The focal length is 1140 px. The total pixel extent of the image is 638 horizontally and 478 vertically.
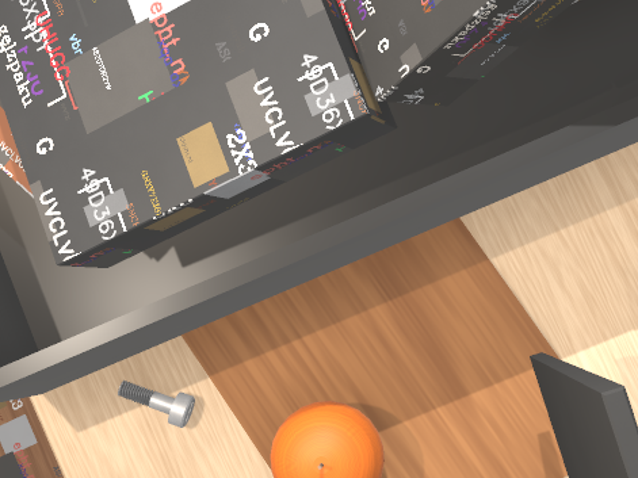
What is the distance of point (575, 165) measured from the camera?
29.74 inches

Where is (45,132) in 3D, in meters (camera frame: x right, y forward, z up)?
(-0.160, 0.671, 0.063)

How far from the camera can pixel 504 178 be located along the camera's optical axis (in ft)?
2.101

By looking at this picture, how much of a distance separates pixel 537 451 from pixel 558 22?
0.293m

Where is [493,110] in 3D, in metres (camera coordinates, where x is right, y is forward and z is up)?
(0.120, 0.784, 0.089)

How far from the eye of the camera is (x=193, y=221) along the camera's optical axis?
2.230 ft

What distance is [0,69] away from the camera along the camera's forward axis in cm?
68.5

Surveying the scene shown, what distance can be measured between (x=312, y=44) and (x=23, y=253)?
12.24 inches

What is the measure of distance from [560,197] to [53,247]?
340mm

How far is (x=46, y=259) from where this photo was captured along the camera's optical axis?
2.667 feet

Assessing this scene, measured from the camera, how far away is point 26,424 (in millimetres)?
1674

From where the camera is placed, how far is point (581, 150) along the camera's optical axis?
0.670 m

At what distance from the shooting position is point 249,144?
0.623m

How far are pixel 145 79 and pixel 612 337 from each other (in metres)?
0.356

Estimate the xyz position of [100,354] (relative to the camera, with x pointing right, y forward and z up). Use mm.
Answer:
(-131, 690, -69)

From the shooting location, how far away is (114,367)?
80.5 cm
